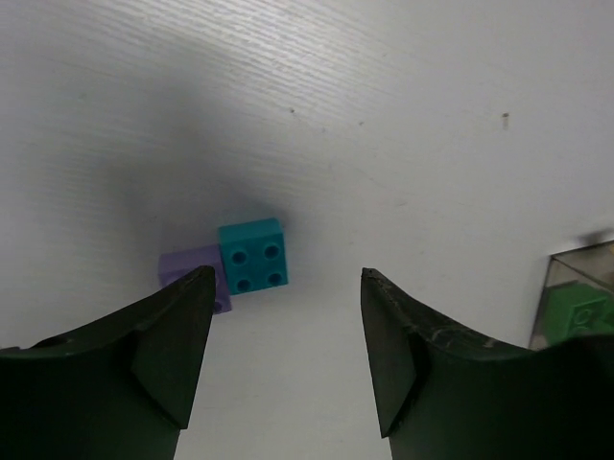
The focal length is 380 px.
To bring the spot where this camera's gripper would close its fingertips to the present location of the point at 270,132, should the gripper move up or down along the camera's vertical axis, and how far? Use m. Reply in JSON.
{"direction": "up", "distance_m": 0.066}

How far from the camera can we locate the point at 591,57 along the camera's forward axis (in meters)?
0.21

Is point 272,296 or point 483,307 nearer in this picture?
point 272,296

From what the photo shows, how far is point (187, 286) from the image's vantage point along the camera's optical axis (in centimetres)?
11.8

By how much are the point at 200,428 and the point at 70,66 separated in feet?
0.75

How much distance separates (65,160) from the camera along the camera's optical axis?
16.7cm

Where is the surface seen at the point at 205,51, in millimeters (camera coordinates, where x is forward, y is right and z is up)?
(163, -41, 79)

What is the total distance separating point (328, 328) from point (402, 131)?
0.13 metres

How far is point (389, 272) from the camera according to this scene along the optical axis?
0.24 meters

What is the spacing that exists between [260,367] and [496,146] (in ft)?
0.66

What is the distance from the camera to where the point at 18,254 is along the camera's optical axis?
0.18 meters

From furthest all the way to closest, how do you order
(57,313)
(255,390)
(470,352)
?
(255,390), (57,313), (470,352)

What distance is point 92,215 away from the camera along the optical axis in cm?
18.0

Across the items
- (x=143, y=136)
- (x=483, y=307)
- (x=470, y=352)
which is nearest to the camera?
(x=470, y=352)

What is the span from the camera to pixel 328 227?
21.5 cm

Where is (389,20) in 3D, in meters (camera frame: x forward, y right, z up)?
(0.176, 0.042, 0.101)

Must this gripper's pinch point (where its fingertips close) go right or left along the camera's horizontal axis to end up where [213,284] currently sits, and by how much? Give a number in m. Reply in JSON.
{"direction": "left", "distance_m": 0.029}

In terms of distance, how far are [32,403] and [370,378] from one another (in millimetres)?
254

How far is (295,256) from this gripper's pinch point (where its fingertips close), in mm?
68

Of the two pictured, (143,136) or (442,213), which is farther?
(442,213)

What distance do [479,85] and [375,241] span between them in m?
0.10

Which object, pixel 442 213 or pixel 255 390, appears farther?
pixel 255 390

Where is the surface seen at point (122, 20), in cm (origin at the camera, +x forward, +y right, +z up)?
(15.1, -7.2, 8.6)

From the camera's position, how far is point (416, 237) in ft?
0.77

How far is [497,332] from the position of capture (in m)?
0.29

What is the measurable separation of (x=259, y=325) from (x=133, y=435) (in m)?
0.15

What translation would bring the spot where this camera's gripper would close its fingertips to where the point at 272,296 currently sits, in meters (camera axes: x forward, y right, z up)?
(0.076, -0.011, -0.021)
